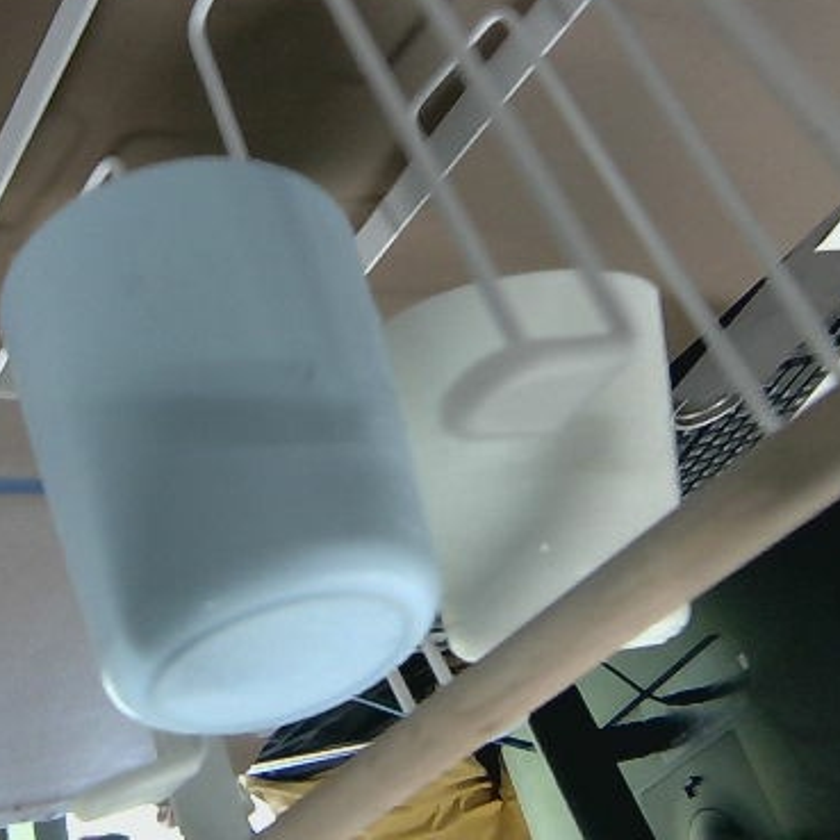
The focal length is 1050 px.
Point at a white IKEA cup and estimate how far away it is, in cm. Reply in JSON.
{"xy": [192, 328], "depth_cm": 16.8}
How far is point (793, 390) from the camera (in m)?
0.809
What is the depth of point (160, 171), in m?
0.186
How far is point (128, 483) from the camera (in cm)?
16.0
